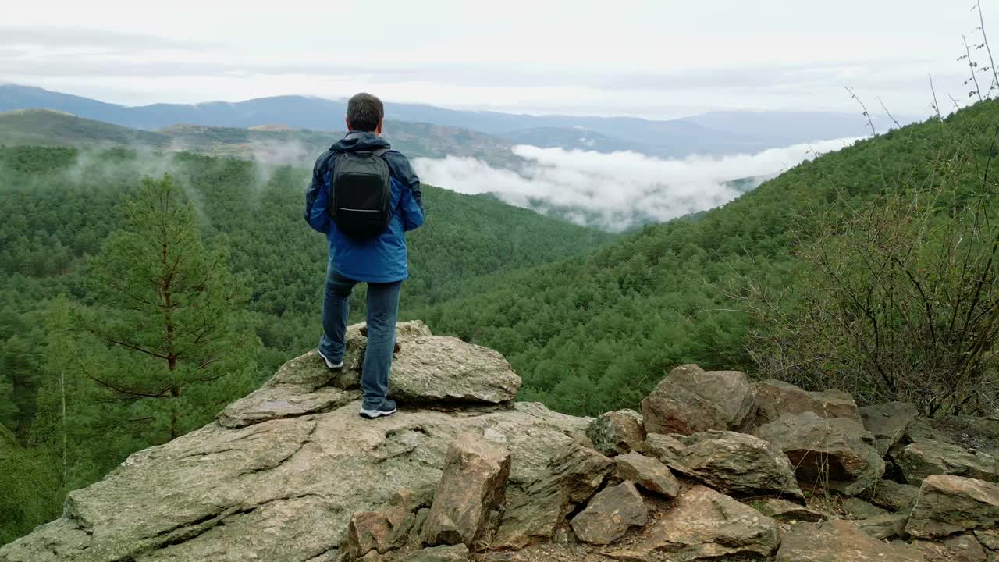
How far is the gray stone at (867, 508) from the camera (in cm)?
371.1
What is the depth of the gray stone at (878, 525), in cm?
332.6
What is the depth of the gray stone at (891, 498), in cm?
382.6
